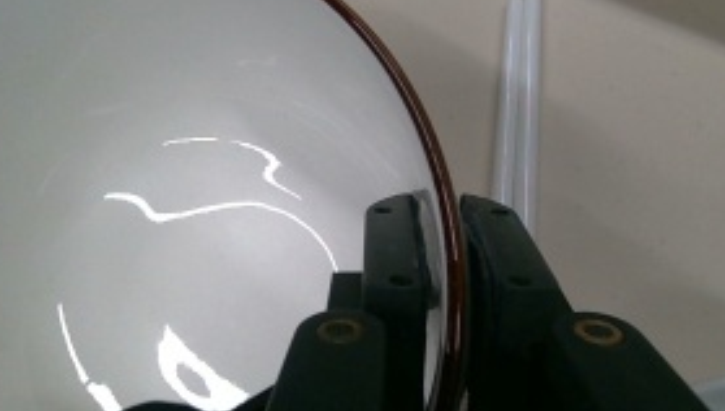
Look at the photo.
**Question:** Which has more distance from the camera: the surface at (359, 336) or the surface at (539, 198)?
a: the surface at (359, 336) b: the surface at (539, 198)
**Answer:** b: the surface at (539, 198)

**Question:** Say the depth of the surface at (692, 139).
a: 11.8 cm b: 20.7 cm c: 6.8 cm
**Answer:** a: 11.8 cm

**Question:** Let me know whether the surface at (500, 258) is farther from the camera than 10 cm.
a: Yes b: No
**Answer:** b: No

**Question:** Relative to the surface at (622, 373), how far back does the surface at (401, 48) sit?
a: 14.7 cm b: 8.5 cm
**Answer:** b: 8.5 cm

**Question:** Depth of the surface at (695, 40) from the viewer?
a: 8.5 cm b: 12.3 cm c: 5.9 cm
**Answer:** b: 12.3 cm

